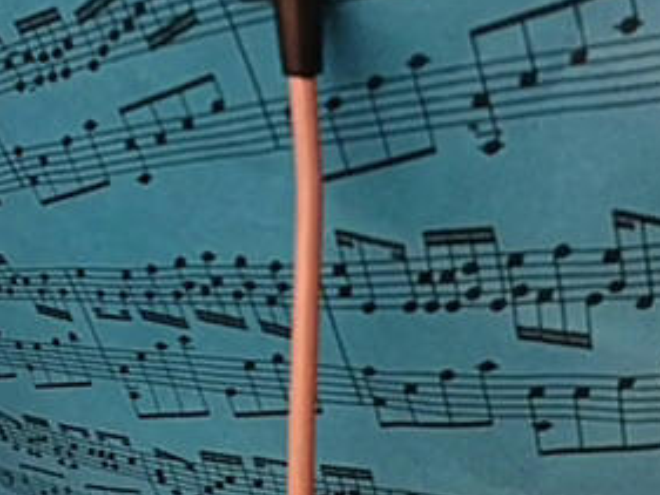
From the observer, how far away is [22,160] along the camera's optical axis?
0.363ft

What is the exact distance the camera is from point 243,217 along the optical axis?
0.353 feet

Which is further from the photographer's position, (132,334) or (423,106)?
(132,334)

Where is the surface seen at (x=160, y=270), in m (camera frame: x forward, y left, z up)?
(0.118, 0.025, -0.004)

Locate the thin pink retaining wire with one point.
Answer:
(306, 275)

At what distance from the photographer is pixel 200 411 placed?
0.131 meters

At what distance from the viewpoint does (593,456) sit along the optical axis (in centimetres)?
10.1

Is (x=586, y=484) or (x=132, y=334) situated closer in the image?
(x=586, y=484)

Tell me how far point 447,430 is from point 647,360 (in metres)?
0.030

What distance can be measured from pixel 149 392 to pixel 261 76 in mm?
64

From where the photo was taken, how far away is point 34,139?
0.354 feet

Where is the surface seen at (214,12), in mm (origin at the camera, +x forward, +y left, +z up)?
(91, 14, 28)

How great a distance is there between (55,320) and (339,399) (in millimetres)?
51

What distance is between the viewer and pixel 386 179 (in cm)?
9.4

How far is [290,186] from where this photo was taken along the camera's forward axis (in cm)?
10.2

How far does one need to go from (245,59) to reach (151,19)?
0.043 feet

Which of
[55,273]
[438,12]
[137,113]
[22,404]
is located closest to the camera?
[438,12]

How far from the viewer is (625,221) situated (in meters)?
0.085
